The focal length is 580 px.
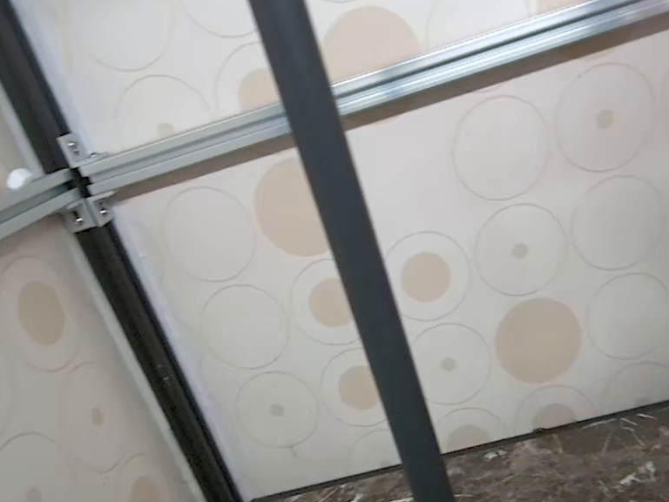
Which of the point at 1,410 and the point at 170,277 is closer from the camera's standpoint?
the point at 1,410

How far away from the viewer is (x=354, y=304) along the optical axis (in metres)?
0.27

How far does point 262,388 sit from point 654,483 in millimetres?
456

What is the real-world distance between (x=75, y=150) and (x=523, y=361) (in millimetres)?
540

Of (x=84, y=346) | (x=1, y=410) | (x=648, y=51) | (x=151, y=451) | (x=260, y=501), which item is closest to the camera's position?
(x=1, y=410)

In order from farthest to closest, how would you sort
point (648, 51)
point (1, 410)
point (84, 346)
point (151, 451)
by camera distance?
point (151, 451) → point (84, 346) → point (648, 51) → point (1, 410)

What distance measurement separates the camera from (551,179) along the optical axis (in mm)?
611

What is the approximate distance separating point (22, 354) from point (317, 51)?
439 millimetres

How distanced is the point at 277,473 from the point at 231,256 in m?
0.29

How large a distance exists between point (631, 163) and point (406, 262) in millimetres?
264

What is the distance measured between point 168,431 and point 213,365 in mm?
91

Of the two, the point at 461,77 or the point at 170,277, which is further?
the point at 170,277

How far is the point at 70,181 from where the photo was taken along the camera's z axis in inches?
24.90

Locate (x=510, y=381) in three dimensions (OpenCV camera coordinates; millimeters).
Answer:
(221, 152, 695)

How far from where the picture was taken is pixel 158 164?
2.081 ft

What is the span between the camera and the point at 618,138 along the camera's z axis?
23.16 inches

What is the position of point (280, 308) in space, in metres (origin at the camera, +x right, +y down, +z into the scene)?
(-0.058, 0.065, 0.698)

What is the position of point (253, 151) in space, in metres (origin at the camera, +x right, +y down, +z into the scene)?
(-0.080, -0.097, 0.638)

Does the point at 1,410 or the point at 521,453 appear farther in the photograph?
the point at 521,453

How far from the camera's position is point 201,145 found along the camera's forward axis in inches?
24.52

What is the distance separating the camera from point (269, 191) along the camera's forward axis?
0.65 m

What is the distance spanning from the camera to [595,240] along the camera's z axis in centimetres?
62.7

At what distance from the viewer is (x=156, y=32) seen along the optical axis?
0.61 m
